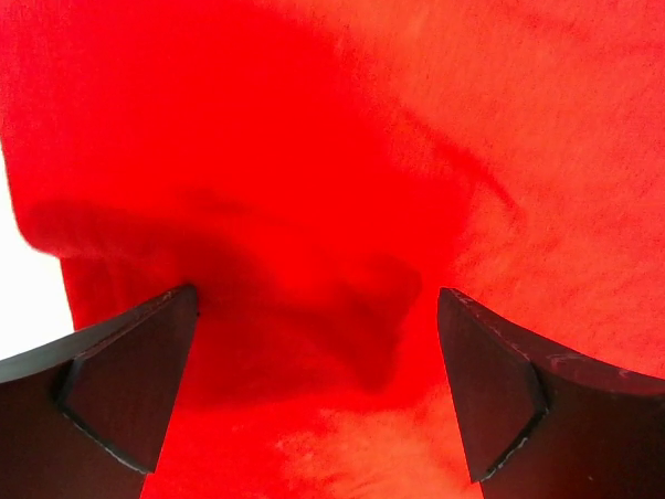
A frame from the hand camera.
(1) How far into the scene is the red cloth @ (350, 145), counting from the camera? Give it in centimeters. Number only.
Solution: 13.8
